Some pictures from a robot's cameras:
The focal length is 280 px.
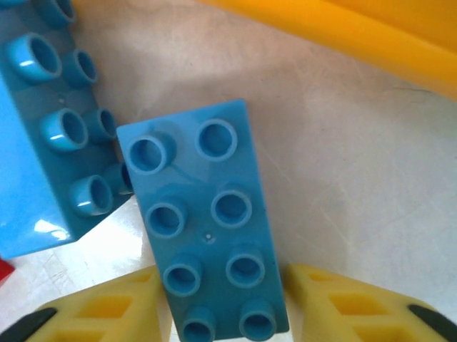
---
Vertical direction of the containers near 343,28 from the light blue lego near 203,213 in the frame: up
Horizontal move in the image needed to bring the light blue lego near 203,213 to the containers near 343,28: right.
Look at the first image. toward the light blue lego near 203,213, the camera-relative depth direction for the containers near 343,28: farther
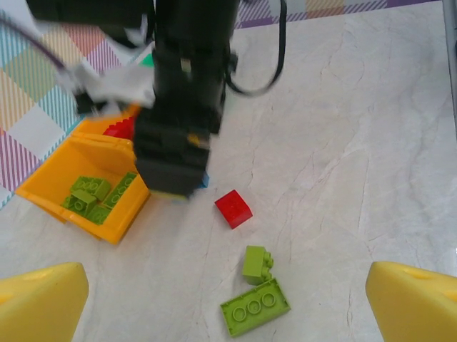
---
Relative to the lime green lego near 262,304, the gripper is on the left.
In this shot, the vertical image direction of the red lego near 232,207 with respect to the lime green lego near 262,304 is up.
